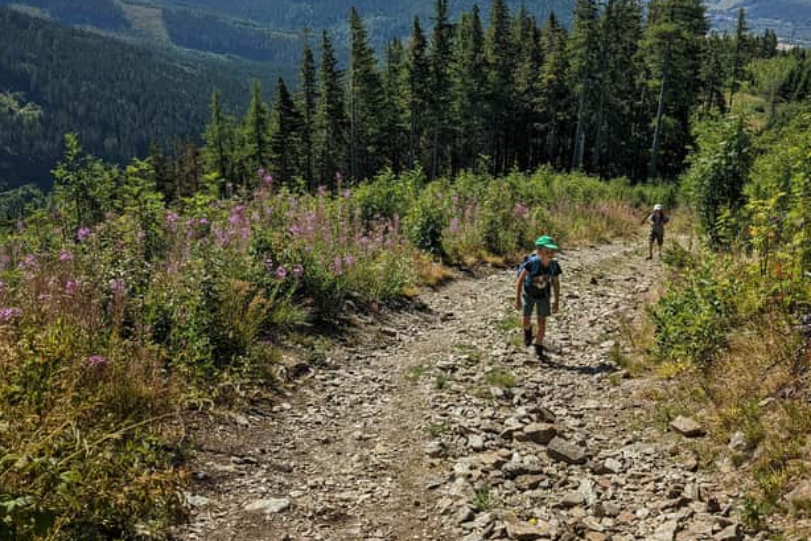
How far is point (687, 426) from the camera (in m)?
6.148
